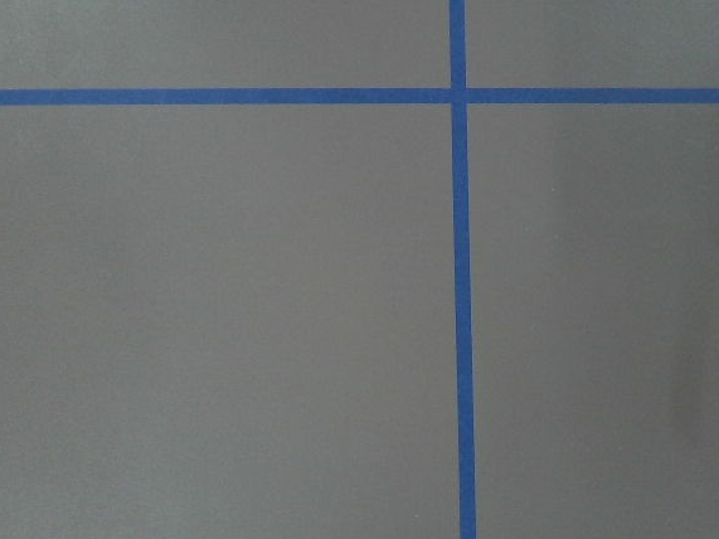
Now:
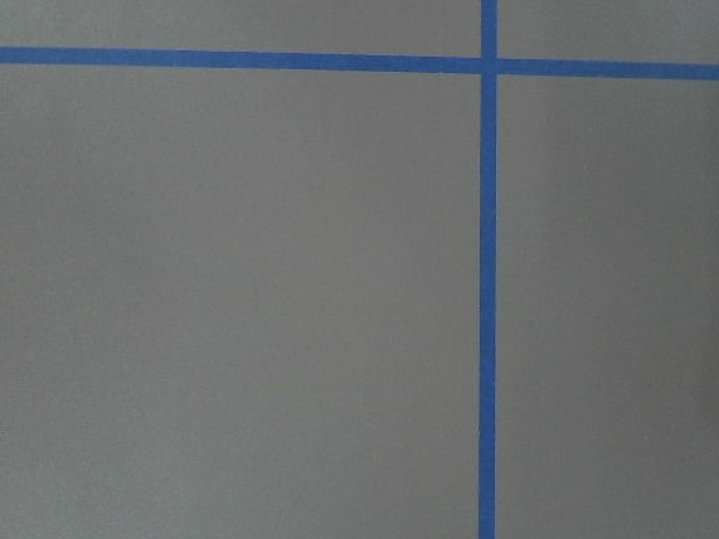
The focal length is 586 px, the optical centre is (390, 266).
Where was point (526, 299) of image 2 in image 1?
[501, 317]
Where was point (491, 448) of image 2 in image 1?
[470, 463]
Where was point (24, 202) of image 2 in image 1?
[19, 236]
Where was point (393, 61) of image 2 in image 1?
[367, 93]
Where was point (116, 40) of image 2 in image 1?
[104, 81]
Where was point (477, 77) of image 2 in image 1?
[448, 106]
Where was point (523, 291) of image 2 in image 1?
[497, 310]
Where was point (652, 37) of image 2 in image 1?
[615, 64]
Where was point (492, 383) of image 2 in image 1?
[470, 399]
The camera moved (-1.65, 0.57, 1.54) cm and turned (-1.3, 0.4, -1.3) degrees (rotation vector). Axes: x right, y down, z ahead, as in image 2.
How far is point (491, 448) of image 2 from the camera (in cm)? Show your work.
In image 1: (470, 463)
Lens distortion: small
Without the rotation = (470, 463) rotated by (1.3, -0.4, 1.3) degrees = (461, 450)
Shift in x = 461 − 491 = -30 px
Pixels from centre = 461 − 390 = 71 px
Depth = (focal length × move right − pixels from centre × move ahead) ÷ shift = (586 × (-1.65) − 71 × 1.54) ÷ (-30) = (-966.9 − 109.34) ÷ (-30) = -1076.24 ÷ (-30) = 35.9 cm
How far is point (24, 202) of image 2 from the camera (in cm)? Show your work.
In image 1: (19, 236)
Lens distortion: small
Without the rotation = (19, 236) rotated by (1.3, -0.4, 1.3) degrees = (14, 214)
Shift in y = 214 − 202 = 12 px
Pixels from centre = 214 − 266 = -52 px
Depth = (focal length × move down − pixels from centre × move ahead) ÷ shift = (586 × 0.57 − (-52) × 1.54) ÷ 12 = (334.02 − (-80.08)) ÷ 12 = 414.1 ÷ 12 = 34.5 cm
